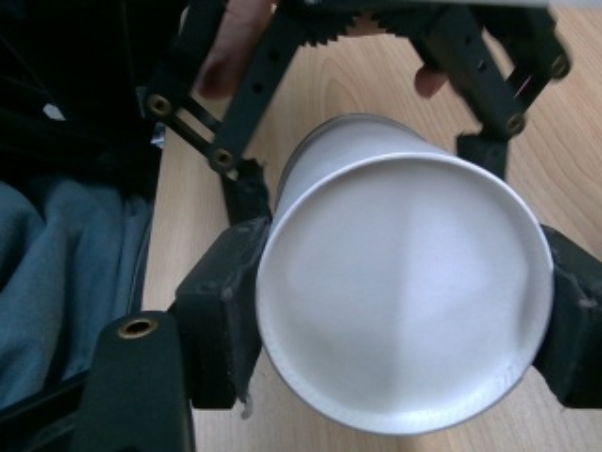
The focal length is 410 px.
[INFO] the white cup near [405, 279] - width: 6 centimeters.
